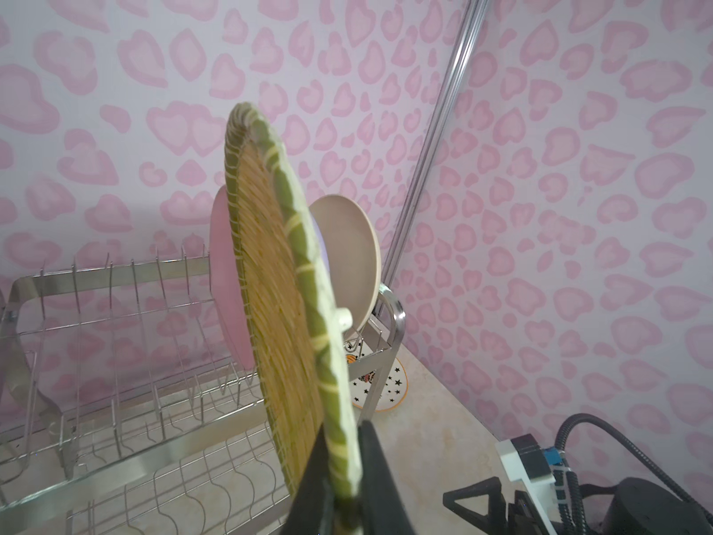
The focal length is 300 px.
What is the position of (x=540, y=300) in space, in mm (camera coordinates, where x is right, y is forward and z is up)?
(427, 713, -72)

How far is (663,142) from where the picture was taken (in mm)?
535

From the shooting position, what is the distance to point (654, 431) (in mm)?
593

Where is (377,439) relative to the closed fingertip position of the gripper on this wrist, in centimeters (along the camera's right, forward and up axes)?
(0.9, -1.2, 0.6)

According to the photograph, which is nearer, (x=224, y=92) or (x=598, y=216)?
(x=224, y=92)

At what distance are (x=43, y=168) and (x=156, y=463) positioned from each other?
419mm

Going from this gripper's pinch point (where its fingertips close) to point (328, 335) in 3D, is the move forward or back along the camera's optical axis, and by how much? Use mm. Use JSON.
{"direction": "back", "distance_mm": 29}

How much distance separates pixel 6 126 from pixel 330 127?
490 millimetres

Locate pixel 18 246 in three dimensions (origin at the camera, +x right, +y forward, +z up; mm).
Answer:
(-488, 413, 28)

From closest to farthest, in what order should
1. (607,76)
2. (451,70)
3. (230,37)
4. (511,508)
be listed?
(511,508)
(230,37)
(607,76)
(451,70)

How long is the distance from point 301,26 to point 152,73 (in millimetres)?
256

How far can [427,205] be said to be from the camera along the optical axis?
35.42 inches

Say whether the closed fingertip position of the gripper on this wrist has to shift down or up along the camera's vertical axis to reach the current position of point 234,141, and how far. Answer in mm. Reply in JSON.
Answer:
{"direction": "up", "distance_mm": 104}

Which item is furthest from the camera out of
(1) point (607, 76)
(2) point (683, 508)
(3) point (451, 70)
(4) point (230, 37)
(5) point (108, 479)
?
(3) point (451, 70)

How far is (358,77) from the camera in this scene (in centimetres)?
62.8

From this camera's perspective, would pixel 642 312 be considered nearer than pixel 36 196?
No

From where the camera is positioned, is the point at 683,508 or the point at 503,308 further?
the point at 503,308

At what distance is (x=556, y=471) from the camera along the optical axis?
1.097ft

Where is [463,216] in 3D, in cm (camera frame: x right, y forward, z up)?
(28.8, 82.0, 13.1)

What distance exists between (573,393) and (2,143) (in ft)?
3.519

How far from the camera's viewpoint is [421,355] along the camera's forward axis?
100.0cm

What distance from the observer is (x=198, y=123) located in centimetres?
48.7

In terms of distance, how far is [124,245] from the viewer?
19.67 inches

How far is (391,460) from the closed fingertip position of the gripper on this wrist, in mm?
647

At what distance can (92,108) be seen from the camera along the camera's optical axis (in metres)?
0.398

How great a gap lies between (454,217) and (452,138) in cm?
19.7

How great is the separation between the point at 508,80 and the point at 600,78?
0.174 meters
